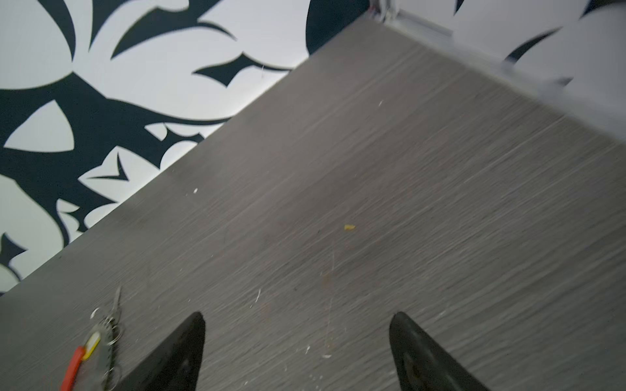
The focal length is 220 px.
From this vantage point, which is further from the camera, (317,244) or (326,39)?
(326,39)

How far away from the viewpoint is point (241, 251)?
0.906 feet

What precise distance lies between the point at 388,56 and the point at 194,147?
0.373m

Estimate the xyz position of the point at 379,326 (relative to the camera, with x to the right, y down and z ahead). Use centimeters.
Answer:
(6.7, 10.0, 18.2)

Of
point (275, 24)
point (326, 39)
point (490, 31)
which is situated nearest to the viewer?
point (490, 31)

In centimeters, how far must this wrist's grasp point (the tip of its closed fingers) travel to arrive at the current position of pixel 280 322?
14.1

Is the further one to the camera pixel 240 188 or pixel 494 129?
pixel 240 188

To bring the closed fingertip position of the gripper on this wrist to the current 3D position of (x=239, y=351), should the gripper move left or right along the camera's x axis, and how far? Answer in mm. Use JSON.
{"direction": "left", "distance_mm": 59}

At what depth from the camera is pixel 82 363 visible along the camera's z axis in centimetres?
30.7

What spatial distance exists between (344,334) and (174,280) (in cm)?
23.9

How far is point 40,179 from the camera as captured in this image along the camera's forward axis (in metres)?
0.403

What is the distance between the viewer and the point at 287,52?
0.414 metres

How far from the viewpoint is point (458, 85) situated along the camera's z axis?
9.88 inches

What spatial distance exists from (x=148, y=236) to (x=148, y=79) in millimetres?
246

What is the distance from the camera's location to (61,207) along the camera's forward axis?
0.452 metres

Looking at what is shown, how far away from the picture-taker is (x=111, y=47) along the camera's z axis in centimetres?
32.3

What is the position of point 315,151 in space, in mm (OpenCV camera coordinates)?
(22, -60, 298)

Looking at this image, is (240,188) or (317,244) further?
(240,188)

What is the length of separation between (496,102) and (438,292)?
193mm

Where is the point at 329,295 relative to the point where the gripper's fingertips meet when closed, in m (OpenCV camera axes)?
(0.030, 0.037, 0.116)

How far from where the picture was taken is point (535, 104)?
0.681 ft

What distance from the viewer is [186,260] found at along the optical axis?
1.016ft

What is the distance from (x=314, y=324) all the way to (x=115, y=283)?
0.345 meters

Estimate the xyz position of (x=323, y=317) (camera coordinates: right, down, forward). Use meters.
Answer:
(0.023, 0.104, 0.203)

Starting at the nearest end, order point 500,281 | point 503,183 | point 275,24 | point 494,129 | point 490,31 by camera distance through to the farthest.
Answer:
point 500,281 → point 503,183 → point 494,129 → point 490,31 → point 275,24

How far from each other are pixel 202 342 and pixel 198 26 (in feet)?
1.361

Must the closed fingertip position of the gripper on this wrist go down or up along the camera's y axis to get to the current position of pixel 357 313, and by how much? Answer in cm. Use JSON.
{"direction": "down", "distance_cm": 4.5}
